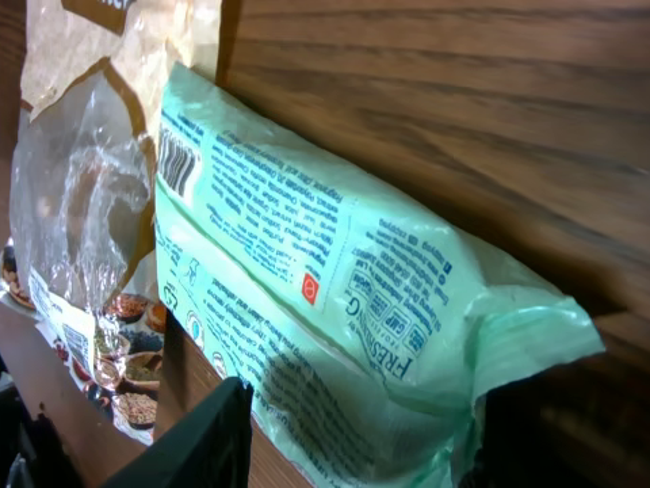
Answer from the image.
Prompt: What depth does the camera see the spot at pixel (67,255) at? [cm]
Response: 17

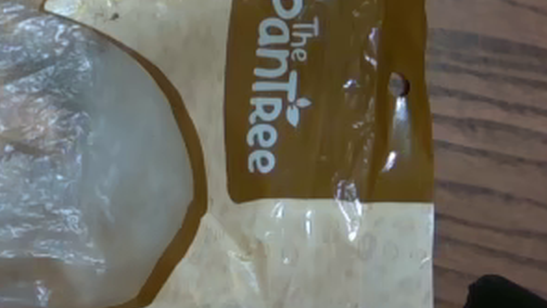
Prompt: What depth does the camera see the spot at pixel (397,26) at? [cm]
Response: 18

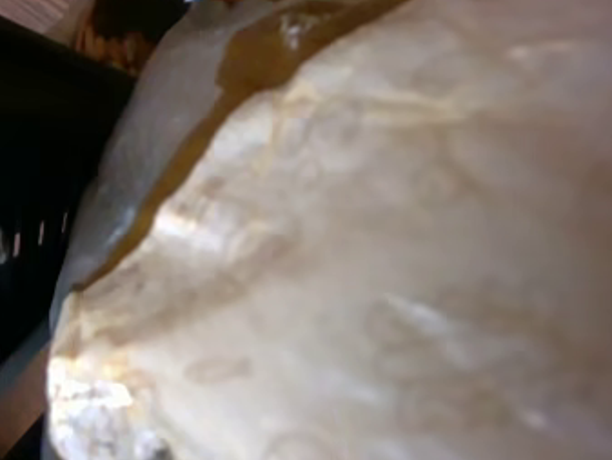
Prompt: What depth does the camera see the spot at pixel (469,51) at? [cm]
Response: 7

